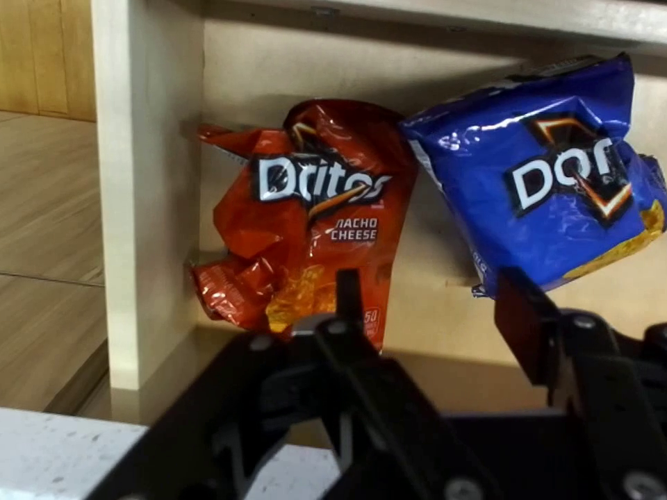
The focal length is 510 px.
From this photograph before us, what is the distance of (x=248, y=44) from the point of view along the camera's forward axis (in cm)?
26.3

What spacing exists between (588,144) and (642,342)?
0.10 meters

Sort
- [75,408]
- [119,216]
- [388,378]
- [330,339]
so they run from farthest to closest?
[75,408] → [119,216] → [330,339] → [388,378]

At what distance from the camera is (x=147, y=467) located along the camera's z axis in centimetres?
8.4

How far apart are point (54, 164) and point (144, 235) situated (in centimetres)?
47.8

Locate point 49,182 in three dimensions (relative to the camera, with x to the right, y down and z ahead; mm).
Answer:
(-308, -73, 555)

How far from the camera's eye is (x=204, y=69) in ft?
0.88

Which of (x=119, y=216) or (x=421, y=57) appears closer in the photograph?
(x=119, y=216)

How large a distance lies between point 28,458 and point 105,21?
15.8cm

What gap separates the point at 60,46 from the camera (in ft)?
2.98

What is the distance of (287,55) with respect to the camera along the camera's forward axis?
26.4 cm

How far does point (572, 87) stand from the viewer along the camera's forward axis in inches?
7.81

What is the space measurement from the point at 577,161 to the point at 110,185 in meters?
0.19

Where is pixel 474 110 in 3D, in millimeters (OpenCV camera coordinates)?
(55, -55, 199)

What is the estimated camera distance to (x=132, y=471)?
0.271 feet

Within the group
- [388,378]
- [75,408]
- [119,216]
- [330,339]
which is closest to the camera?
[388,378]

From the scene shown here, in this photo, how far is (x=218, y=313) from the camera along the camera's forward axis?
0.849ft

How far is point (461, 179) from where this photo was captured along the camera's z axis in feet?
0.67

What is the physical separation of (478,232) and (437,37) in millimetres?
109

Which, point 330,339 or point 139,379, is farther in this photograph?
point 139,379

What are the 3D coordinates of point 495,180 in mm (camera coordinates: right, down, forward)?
(65, -28, 205)

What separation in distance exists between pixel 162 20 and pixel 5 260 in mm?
260
